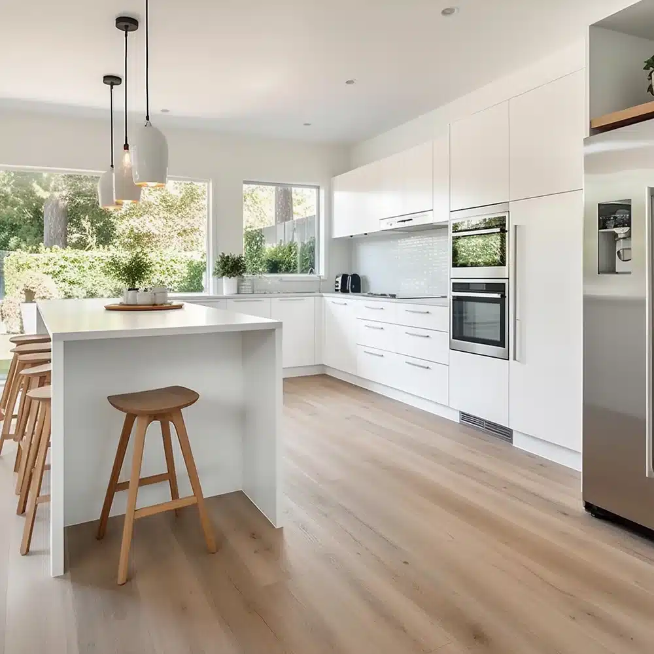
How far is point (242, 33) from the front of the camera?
3490mm

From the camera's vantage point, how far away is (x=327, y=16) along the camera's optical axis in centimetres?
327

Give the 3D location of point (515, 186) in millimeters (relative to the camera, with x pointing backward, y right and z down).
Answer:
(-3592, 1186, -885)

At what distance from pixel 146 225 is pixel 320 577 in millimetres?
4573

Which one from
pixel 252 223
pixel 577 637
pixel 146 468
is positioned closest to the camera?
pixel 577 637

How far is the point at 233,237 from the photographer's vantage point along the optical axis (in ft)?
20.0

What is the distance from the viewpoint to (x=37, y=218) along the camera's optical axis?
539 centimetres

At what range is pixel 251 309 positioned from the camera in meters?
5.77

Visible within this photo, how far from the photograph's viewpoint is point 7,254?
530 cm

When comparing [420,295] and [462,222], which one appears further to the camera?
[420,295]

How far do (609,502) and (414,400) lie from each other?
234 cm

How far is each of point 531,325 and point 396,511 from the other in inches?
59.5

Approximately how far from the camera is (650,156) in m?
2.25

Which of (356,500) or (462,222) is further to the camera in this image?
(462,222)

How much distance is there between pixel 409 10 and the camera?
3.20 metres

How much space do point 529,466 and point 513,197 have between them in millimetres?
1658

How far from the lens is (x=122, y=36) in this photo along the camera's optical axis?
3.53m

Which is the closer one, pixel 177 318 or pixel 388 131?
pixel 177 318

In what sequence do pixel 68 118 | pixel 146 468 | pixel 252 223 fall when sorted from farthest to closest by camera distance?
pixel 252 223 > pixel 68 118 > pixel 146 468

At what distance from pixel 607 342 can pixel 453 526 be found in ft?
3.43

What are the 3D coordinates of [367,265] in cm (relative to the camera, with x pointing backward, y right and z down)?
(-640, 46, -69)

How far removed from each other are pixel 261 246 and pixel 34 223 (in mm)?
2240

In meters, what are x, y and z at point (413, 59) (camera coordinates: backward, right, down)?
(-3.92, 0.60, -1.84)
